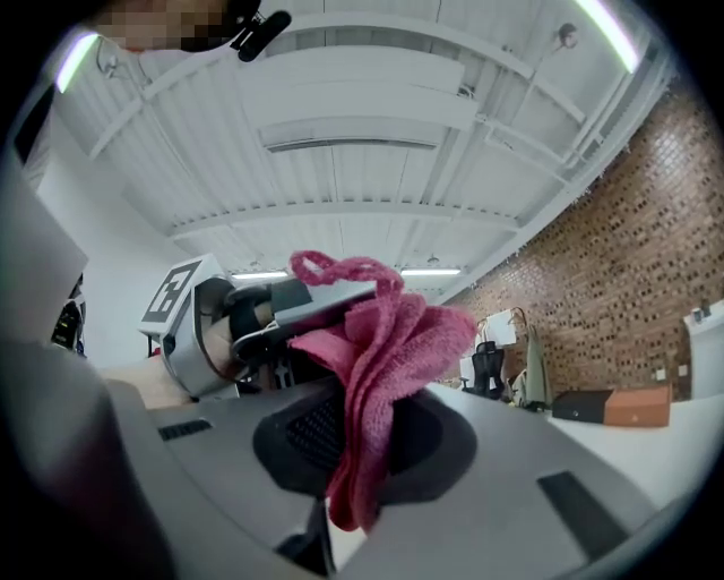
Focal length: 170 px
In the real scene, the spot at (414,209) and the spot at (396,254) are separated by 1.26 m, point to point.
The z-distance from the camera to the spot at (493,219) is 2.12 m.
Measured point to point, the spot at (493,219) and the spot at (414,235) are 1.28 m apart.
